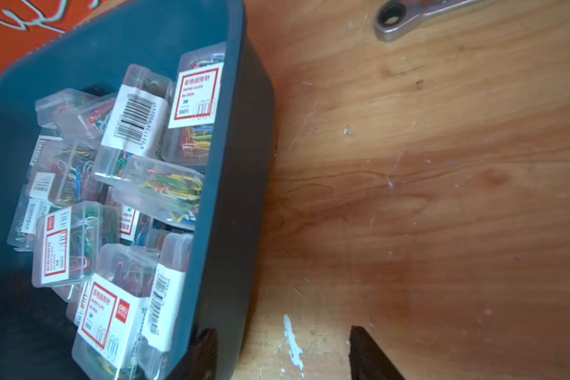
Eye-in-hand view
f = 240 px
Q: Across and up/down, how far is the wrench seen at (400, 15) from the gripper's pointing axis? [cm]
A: Right 7 centimeters, then up 12 centimeters
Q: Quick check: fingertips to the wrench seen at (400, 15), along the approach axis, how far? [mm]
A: 120 millimeters
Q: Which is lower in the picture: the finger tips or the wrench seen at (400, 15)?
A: The finger tips
